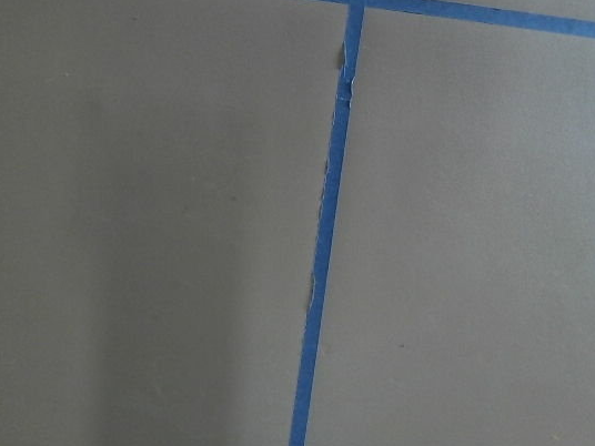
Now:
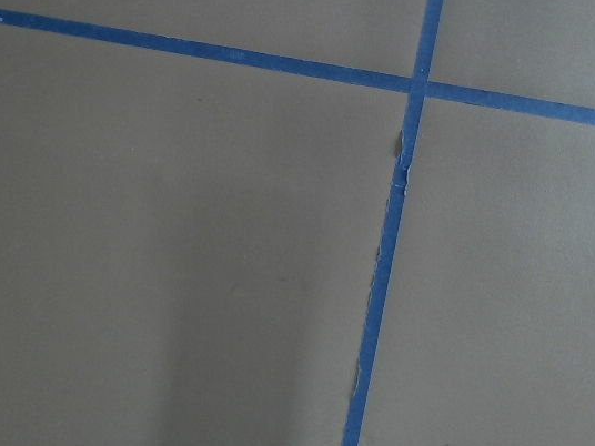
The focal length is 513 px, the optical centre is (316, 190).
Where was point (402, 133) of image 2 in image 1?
[344, 45]
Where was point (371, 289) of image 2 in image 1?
[321, 202]
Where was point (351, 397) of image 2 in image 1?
[308, 308]
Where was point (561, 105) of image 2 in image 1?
[497, 11]
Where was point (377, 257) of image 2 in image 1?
[326, 171]
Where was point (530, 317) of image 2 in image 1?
[474, 219]
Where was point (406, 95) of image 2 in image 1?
[346, 7]
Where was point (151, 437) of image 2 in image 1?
[111, 365]
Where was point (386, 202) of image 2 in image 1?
[332, 115]
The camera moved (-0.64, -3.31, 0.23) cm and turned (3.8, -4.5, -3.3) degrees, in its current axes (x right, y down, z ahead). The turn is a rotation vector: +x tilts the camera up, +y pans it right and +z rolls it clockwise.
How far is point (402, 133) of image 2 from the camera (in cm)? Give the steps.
In image 1: (344, 45)
Lens distortion: small
Without the rotation = (344, 45) rotated by (-3.8, 4.5, 3.3) degrees = (391, 83)
Shift in y = 83 - 133 = -50 px
Pixels from centre = 83 - 190 = -107 px
Depth = (focal length * move down - pixels from centre * move ahead) / shift = (513 * (-3.31) - (-107) * 0.23) / (-50) = (-1698.03 - (-24.61)) / (-50) = -1673.42 / (-50) = 33.5 cm
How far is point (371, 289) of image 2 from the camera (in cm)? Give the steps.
In image 1: (321, 202)
Lens distortion: small
Without the rotation = (321, 202) rotated by (-3.8, 4.5, 3.3) degrees = (360, 238)
Shift in y = 238 - 289 = -51 px
Pixels from centre = 238 - 190 = 48 px
Depth = (focal length * move down - pixels from centre * move ahead) / shift = (513 * (-3.31) - 48 * 0.23) / (-51) = (-1698.03 - 11.04) / (-51) = -1709.07 / (-51) = 33.5 cm
